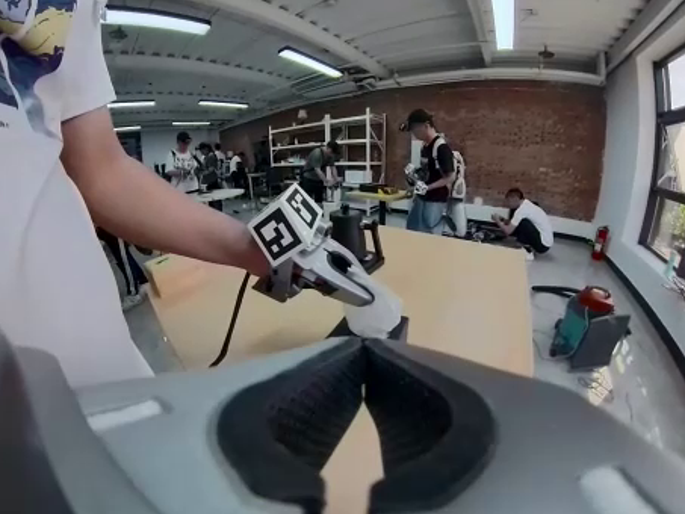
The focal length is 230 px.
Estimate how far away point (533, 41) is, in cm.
216.3
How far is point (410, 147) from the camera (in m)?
4.132
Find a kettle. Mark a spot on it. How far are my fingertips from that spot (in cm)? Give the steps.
Where the fingertips would meet: at (351, 332), depth: about 10.7 cm
Kettle: at (348, 222), depth: about 68.9 cm
Forward = object depth - fingertip depth = 68.9 - 10.7 = 58.2 cm
Right of the fingertips: about -4.4 cm
Down from the fingertips: about -6.0 cm
Total distance = sqrt(forward^2 + right^2 + down^2) = sqrt(58.2^2 + (-4.4)^2 + (-6.0)^2) = 58.7 cm
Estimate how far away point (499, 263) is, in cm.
75.9
